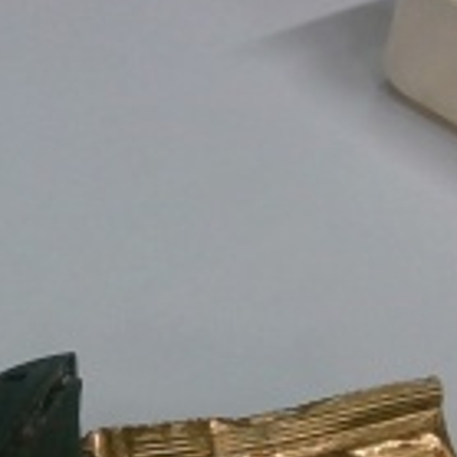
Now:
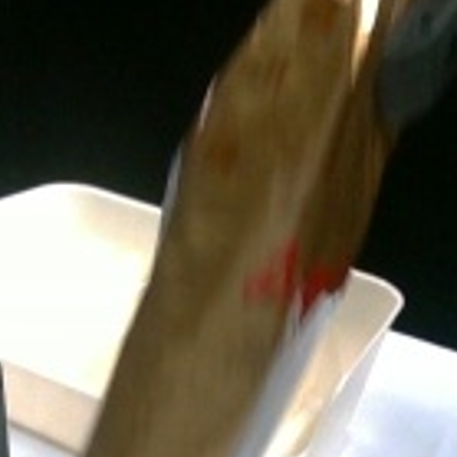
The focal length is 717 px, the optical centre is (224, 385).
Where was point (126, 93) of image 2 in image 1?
out of view
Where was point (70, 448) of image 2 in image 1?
out of view
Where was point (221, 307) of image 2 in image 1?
out of view
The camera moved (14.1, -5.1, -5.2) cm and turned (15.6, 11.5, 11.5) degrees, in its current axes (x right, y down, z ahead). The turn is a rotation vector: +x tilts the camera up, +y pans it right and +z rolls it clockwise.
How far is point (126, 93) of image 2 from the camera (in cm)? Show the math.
Same point in image 1: out of view, so can't triangulate
Depth by eye ~ 107.1 cm
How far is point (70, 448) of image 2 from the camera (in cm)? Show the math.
Same point in image 1: out of view, so can't triangulate
Depth by eye ~ 38.1 cm
